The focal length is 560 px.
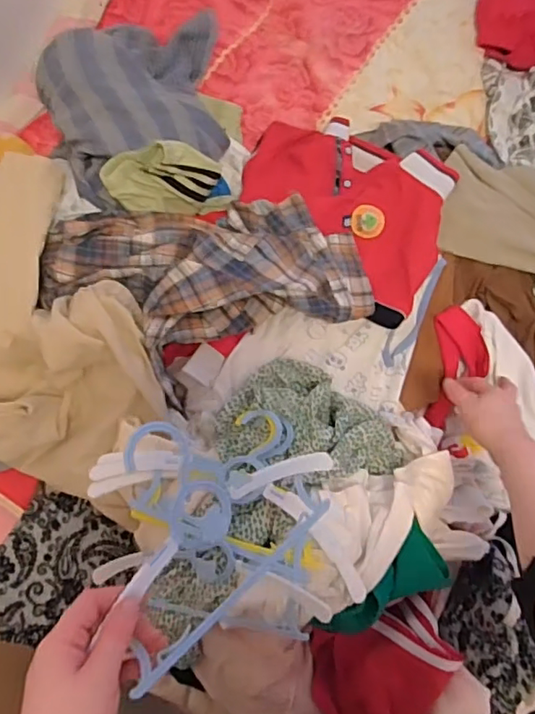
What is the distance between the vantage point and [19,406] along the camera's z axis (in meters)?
0.673

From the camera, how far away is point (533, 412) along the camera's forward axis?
2.508 feet

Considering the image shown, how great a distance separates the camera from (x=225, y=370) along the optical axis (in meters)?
0.756

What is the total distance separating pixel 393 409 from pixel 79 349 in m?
0.424

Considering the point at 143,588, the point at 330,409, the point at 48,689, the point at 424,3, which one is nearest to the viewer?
the point at 48,689

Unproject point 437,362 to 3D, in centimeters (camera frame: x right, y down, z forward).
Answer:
(24.3, 0.7, 78.3)

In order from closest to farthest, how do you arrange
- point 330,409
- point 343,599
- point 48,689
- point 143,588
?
point 48,689, point 143,588, point 343,599, point 330,409

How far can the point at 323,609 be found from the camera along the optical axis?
58.1 centimetres

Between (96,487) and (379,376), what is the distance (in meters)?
0.397

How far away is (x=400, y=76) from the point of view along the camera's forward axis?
86.9 centimetres

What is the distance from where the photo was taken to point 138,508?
66.7 cm

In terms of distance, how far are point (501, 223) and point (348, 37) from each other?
14.95 inches

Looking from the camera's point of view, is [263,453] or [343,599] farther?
[263,453]

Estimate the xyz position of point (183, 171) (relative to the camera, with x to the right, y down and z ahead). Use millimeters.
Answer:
(-108, -240, 725)

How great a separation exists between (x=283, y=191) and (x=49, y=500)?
536 mm

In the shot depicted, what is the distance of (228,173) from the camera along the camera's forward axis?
2.734 feet

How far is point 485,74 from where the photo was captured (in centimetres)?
86.3

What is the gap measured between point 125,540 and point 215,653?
0.187 meters

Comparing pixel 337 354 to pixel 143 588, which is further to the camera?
pixel 337 354

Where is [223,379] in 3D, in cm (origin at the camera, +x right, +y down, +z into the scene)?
(-5.8, 3.0, 75.9)

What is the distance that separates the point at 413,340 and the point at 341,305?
12.2 centimetres

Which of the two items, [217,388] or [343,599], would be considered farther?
[217,388]

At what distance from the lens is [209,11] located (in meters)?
0.860
